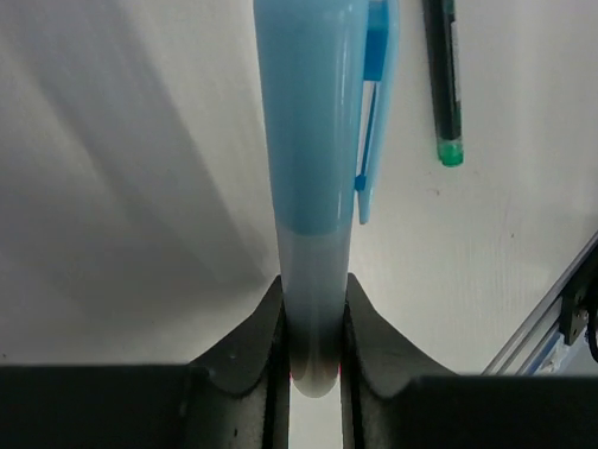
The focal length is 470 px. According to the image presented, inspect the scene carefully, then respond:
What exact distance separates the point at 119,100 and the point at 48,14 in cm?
2.1

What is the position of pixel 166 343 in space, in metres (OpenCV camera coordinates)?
(-0.038, 0.034, 0.135)

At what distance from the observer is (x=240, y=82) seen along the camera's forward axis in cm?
12.5

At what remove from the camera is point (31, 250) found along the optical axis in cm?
10.4

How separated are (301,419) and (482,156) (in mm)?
147

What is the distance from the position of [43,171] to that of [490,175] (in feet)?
0.666

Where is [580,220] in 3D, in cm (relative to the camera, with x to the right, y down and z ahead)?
(22.3, -0.3, 35.6)

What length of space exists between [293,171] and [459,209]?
173 millimetres

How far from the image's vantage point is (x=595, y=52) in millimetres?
278

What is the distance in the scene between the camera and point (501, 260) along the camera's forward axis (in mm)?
276

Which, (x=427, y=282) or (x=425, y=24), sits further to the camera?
(x=427, y=282)

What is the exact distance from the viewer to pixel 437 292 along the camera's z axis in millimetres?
234

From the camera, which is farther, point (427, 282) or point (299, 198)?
point (427, 282)

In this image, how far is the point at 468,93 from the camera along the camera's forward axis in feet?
0.651

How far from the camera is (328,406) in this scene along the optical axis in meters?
0.198

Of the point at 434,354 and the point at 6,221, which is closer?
the point at 6,221

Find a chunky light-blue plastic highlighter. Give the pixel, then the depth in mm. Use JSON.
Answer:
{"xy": [310, 117], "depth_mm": 62}

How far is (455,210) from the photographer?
8.67 inches
